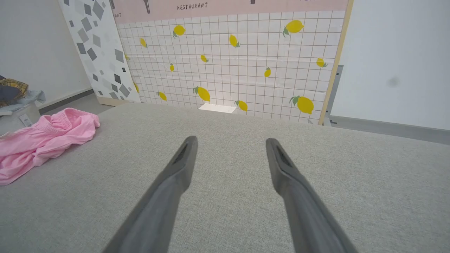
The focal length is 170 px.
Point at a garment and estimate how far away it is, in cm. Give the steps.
Location: (42, 141)
Edge pixels: (34, 123), (53, 158)
Size in the image = √((53 - 34)² + (158 - 123)²) = 40 px
True size ≈ 8.5 cm
Distance = focal length · true size / size in the image = 170 · 8.5 / 40 = 36.1 cm
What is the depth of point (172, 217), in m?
0.07
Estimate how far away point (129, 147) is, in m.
0.37
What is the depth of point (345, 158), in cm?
30.7
